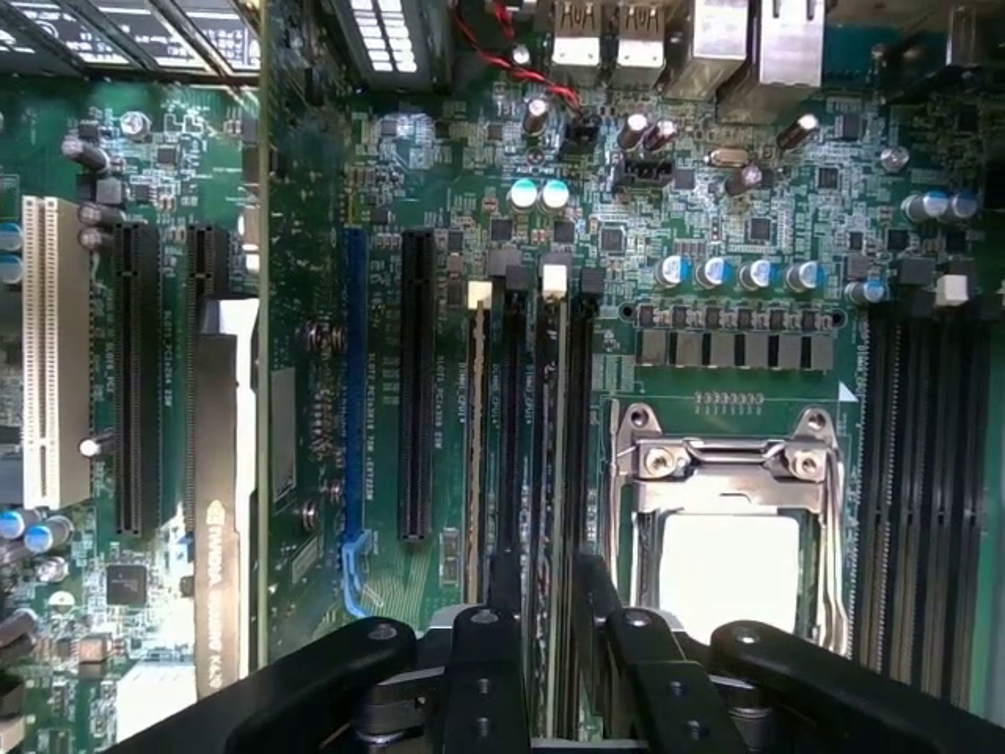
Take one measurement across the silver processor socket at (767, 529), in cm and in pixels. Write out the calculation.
Real size: about 6.6 cm
Opposite edges: (632, 527), (840, 531)
Size in the image = sqrt((840 - 632)^2 + (531 - 527)^2) = 208 px
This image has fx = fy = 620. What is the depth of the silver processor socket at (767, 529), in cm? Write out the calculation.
Depth = focal length * real size / size in the image = 620 * 6.6 / 208 = 19.7 cm
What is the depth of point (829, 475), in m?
0.191
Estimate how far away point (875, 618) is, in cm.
19.4
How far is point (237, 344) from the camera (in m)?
0.116
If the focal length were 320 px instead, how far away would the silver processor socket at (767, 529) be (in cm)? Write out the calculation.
Depth = focal length * real size / size in the image = 320 * 6.6 / 208 = 10.2 cm
